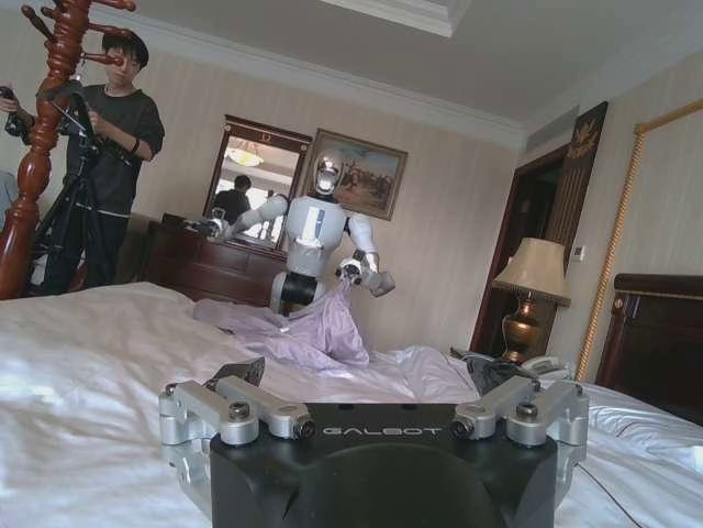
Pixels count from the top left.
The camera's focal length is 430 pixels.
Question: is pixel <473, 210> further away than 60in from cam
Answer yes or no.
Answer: Yes.

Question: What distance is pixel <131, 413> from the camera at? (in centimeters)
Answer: 62.9cm.

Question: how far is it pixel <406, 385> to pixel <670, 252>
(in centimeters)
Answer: 139.1cm.

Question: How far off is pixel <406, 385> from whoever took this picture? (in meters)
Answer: 1.250m.

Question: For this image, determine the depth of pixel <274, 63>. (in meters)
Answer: 3.655m.

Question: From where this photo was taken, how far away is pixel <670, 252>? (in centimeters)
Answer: 181.6cm.

